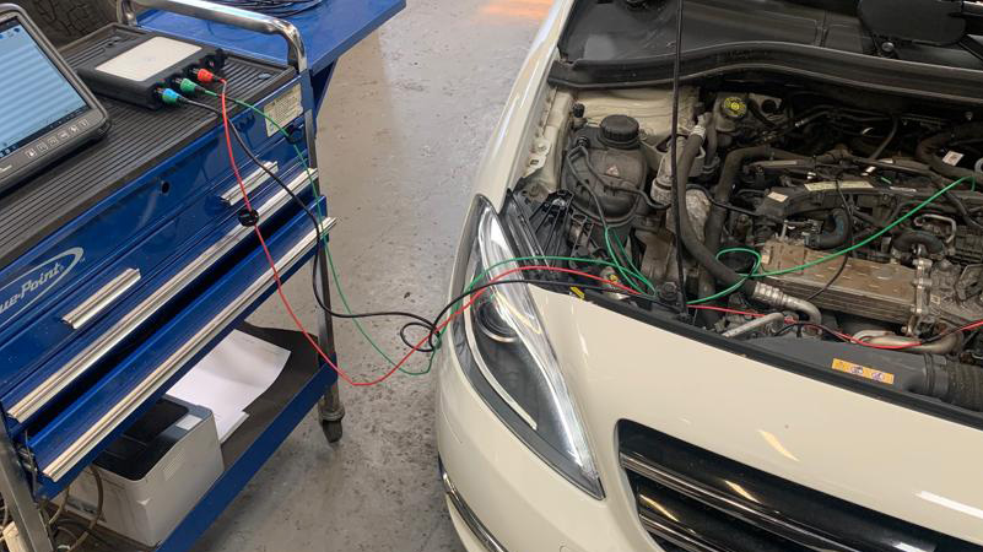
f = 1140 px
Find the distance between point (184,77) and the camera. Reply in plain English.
The depth is 1.75 m.

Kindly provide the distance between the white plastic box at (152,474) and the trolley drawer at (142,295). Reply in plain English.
That's roughly 0.33 m.

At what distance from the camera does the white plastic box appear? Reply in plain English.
Somewhere near 1.82 m.

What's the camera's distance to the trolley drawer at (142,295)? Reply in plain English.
It's about 1.67 m away.

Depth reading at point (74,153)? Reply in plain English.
Its depth is about 1.60 m.

